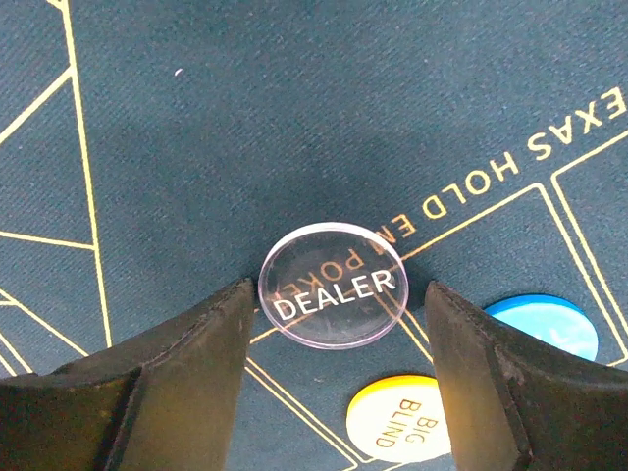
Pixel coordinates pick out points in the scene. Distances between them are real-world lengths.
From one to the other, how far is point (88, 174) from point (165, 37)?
0.049 metres

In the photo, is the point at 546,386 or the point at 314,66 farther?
the point at 314,66

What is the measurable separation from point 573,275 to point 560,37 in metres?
0.077

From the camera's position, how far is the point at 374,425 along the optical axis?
174 mm

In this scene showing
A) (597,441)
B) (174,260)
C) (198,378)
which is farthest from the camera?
(174,260)

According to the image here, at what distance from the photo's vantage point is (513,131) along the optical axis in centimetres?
11.7

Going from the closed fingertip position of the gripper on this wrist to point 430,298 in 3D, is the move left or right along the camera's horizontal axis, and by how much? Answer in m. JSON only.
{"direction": "right", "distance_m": 0.030}

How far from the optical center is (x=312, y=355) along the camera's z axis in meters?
0.164

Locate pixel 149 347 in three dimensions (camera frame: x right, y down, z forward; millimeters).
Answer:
(-33, 23, 88)

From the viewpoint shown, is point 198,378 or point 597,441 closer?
point 597,441

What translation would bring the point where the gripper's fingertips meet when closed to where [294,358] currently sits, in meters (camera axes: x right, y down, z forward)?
(-0.016, 0.029, 0.017)

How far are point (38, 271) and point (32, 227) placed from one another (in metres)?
0.018

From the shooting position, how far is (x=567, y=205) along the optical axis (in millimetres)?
126

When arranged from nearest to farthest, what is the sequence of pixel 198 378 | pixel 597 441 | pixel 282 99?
pixel 597 441, pixel 198 378, pixel 282 99

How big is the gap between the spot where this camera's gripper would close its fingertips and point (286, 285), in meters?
0.019

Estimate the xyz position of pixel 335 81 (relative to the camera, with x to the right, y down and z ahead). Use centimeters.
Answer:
(0.6, -4.1, 11.4)

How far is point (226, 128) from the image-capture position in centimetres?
12.3

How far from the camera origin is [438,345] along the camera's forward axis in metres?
0.127

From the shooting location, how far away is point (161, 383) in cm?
7.8

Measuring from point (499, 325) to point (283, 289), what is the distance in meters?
0.072

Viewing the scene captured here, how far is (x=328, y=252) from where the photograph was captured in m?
0.138

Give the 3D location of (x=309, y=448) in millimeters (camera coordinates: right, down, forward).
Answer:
(-2, 98, 194)

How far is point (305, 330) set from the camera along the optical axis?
15.2 centimetres

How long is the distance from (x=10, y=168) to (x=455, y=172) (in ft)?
0.443

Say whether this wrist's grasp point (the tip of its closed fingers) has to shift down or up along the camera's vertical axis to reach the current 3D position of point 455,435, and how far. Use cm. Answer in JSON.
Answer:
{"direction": "down", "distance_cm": 3.3}

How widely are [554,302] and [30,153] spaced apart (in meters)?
0.173

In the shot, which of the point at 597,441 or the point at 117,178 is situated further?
the point at 117,178
